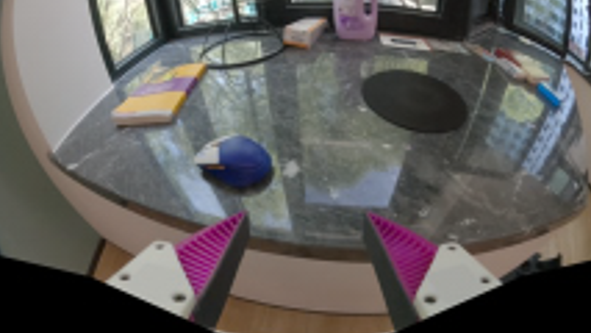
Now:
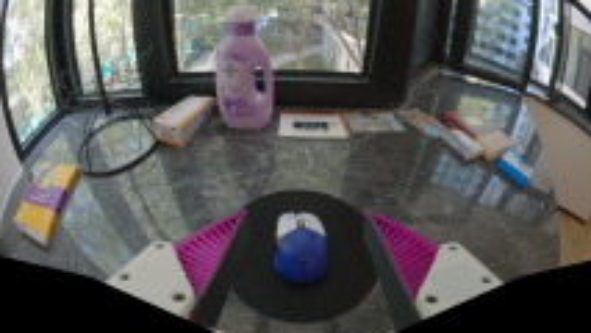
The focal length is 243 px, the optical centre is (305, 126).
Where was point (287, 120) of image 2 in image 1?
[385, 37]
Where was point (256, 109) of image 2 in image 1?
[365, 26]
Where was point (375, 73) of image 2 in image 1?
[447, 11]
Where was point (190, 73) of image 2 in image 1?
[299, 3]
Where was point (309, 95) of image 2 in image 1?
[399, 23]
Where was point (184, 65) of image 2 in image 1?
out of view
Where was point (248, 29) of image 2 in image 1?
out of view
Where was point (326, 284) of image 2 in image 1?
[436, 113]
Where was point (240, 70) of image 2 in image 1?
out of view
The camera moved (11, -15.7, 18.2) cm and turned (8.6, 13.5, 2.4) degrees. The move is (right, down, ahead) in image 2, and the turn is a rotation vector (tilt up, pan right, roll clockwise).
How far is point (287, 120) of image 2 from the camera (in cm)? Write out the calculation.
Same point in image 1: (385, 37)
Lens distortion: too large to triangulate
Depth by eye ≈ 58.6 cm
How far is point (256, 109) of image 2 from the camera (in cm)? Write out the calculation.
Same point in image 1: (365, 26)
Lens distortion: too large to triangulate
Depth by eye ≈ 52.2 cm
